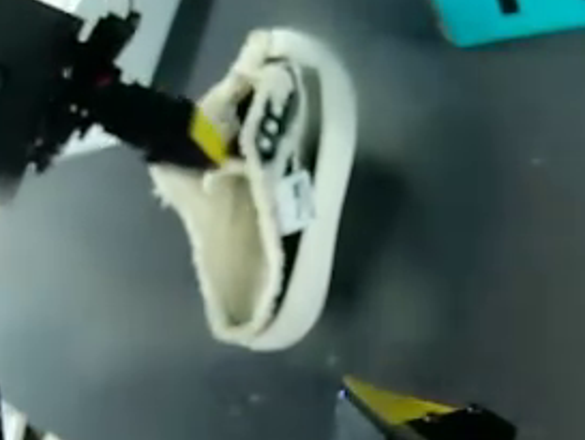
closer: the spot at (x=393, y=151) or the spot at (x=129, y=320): spot at (x=393, y=151)
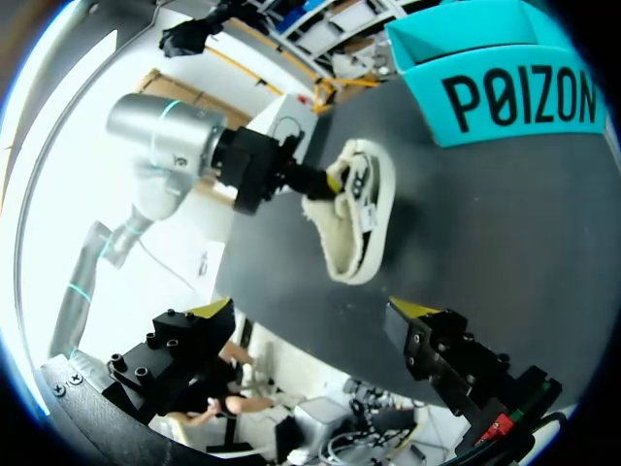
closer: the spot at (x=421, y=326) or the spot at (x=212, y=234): spot at (x=421, y=326)
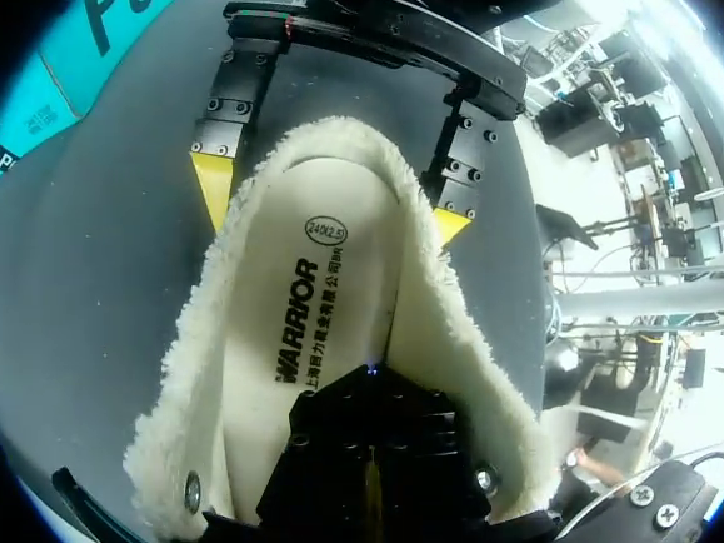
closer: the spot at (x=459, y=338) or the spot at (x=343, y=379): spot at (x=459, y=338)
